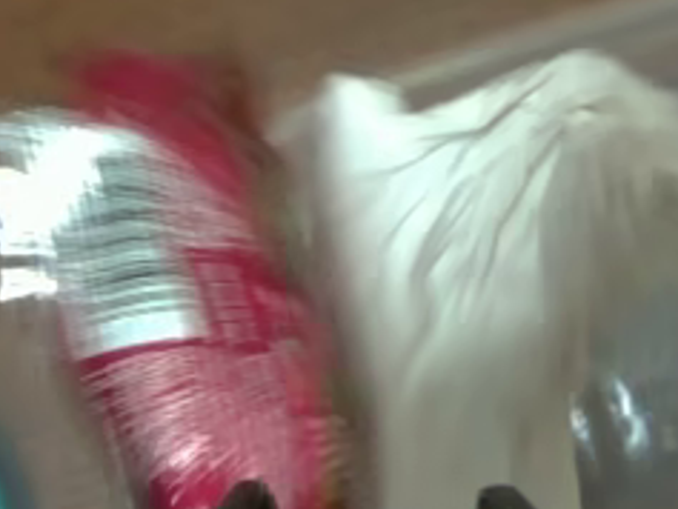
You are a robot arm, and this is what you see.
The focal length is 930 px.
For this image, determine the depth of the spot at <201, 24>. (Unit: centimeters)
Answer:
Approximately 31.0 cm.
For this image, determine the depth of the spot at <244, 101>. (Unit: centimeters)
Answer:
Approximately 30.5 cm.
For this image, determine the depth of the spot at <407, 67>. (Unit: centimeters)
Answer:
Approximately 29.7 cm.
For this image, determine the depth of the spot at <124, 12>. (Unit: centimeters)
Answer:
Approximately 31.6 cm.
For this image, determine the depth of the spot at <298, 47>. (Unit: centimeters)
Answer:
Approximately 30.4 cm.
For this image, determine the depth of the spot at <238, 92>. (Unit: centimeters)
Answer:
Approximately 30.6 cm.
